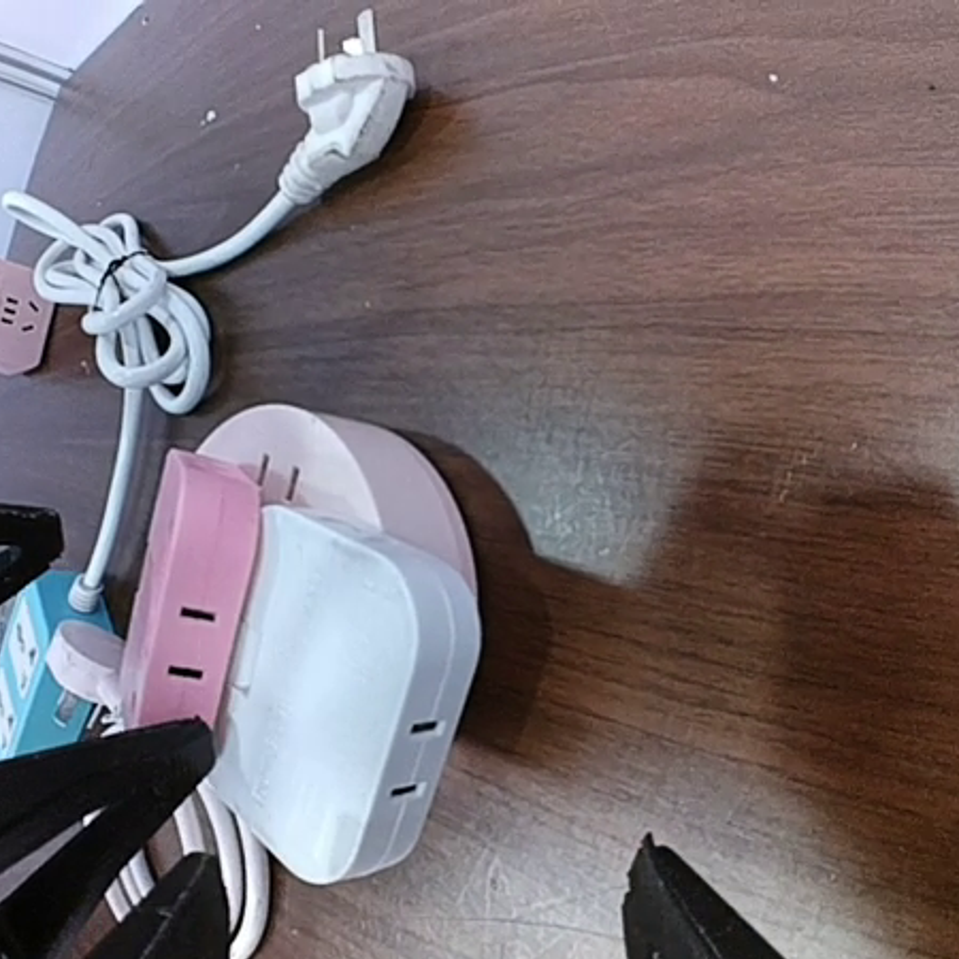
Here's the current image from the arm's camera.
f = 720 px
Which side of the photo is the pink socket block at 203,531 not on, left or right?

Right

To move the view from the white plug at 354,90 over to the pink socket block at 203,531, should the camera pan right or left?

Left

